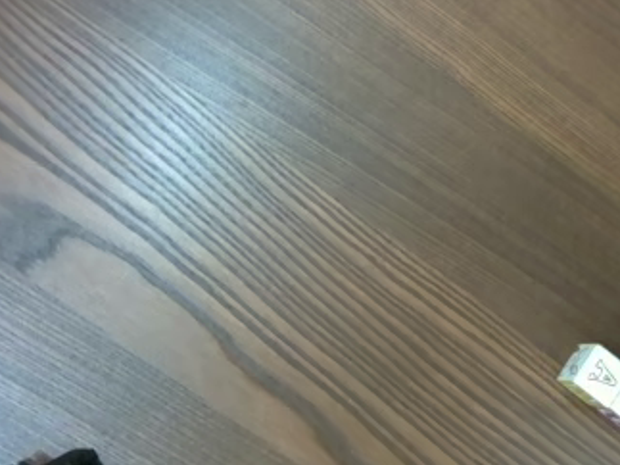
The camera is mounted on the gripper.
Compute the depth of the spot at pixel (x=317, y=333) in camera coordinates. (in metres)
0.397 metres
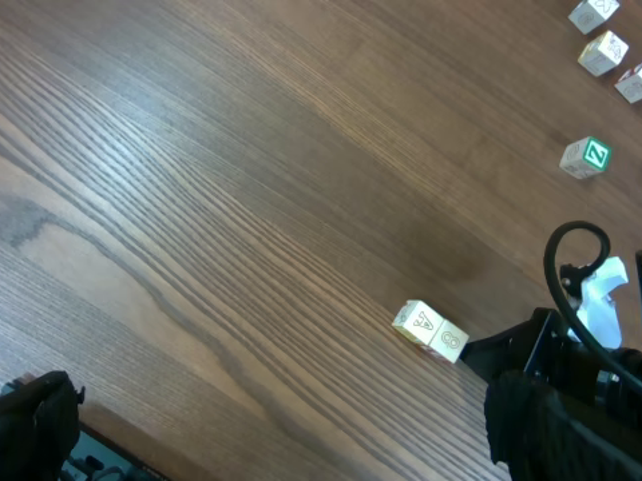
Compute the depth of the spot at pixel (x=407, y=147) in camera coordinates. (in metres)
0.458 metres
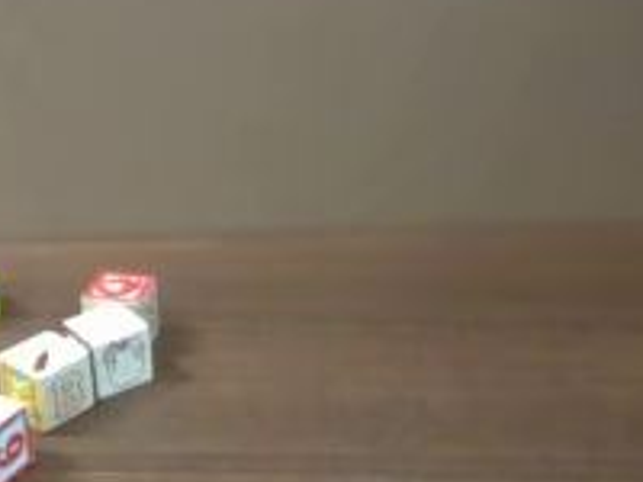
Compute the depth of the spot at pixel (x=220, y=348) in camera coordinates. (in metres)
0.511 metres
